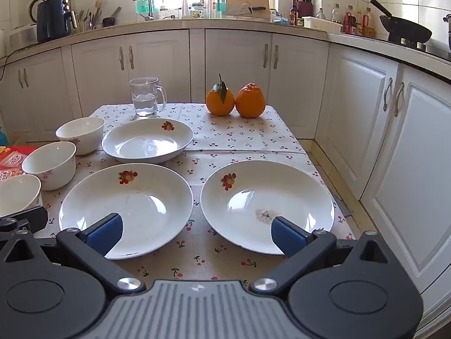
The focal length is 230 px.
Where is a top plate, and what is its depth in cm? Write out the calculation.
Location: (149, 139)
Endpoints: (102, 140), (192, 140)
Apparent size = 192 - 102 = 90 px
True size ≈ 17.9 cm
Distance from the camera = focal length * true size / apparent size = 230 * 17.9 / 90 = 45.7 cm
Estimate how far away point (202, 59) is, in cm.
121.1
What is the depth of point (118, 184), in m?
0.345
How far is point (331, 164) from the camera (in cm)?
121.1
